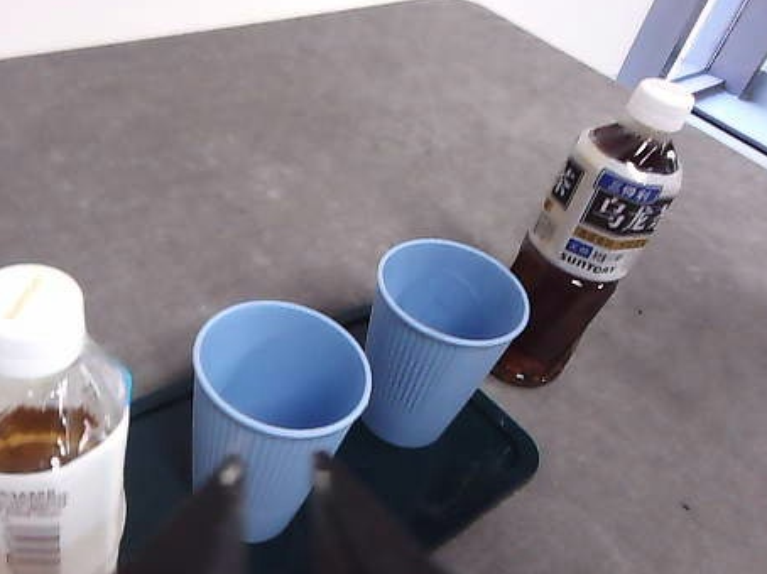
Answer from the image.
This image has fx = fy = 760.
With the white cap located at column 27, row 326 as reference, camera depth of the black tray located at column 438, row 487: farther.
Pushing the dark bottle located at column 614, row 189 to the white cap located at column 27, row 326 moves it, in depth from the camera, closer
The vertical direction in the picture that takes the white cap located at column 27, row 326 to the dark bottle located at column 614, row 189 is up.
Toward the dark bottle located at column 614, row 189, the black tray located at column 438, row 487 must move in the image in this vertical direction: up.
The correct sideways move for the gripper to avoid the black tray located at column 438, row 487 is to the left.
Carrying the white cap located at column 27, row 326 to the dark bottle located at column 614, row 189 means a horizontal move to the right in the frame.
